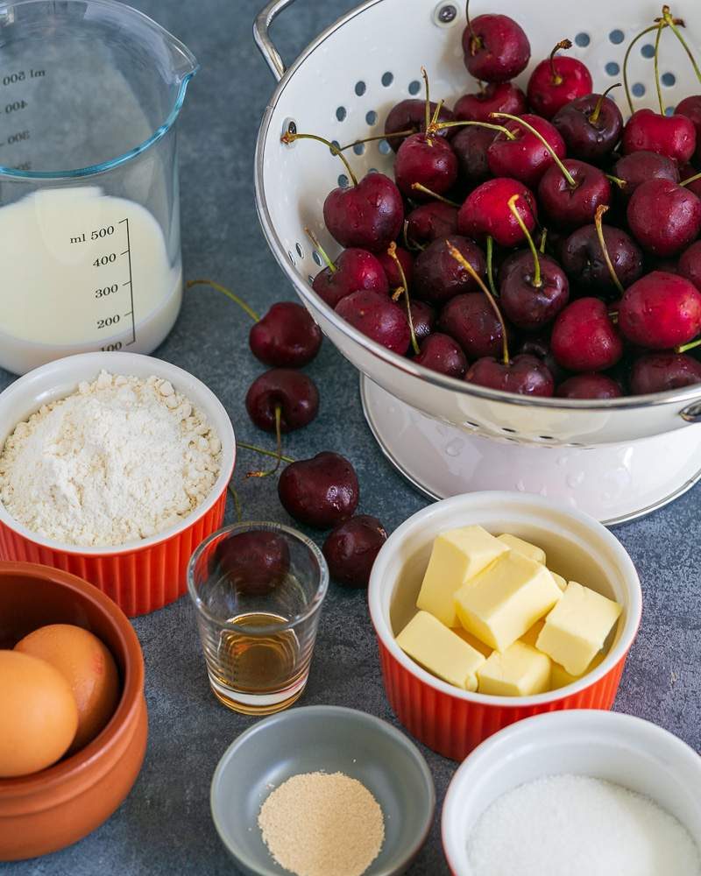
Does the fluted red ramekin at column 565, row 555 surpass 2 in in width? True or false? true
Find the depth of the shot glass. about 25 in
narrower than 2.2 in, the yellow butter cube at column 506, row 600? True or false? true
Exceeds 2 in in width: the single cherry at column 320, row 490? True or false? false
Would a 4 in slot accommodate the shot glass widthwise? True or false? true
Hey, which is nearer the camera, the single cherry at column 320, row 490 or the brown egg at column 79, row 673? the brown egg
I need the actual distance from the yellow butter cube at column 506, row 600 to the single cherry at column 320, row 490, not the on-screen one. about 4 in
